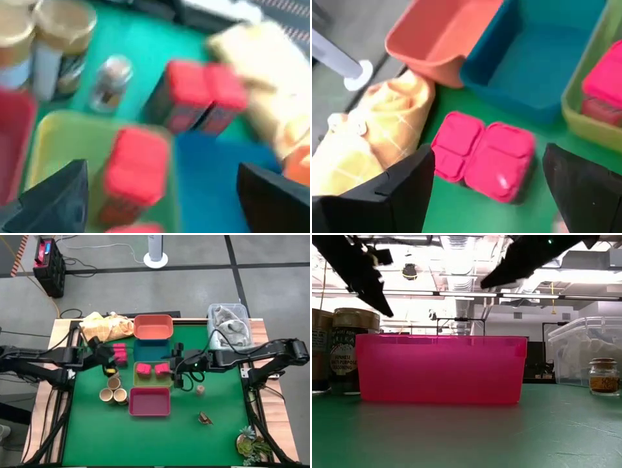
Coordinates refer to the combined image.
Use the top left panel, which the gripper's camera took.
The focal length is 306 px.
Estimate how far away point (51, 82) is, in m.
0.32
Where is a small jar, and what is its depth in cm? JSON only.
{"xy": [112, 77], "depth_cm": 34.6}
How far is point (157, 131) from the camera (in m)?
0.37
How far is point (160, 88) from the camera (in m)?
0.36
